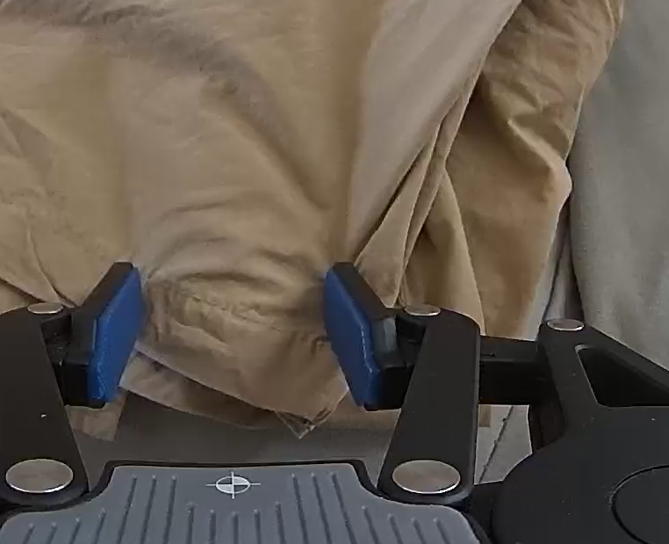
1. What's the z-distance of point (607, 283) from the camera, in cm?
19.7
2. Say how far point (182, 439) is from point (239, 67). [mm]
105
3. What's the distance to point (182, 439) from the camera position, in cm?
17.9
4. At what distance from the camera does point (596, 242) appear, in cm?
20.2
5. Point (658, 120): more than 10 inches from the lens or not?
no
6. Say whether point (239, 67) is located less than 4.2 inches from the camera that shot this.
no
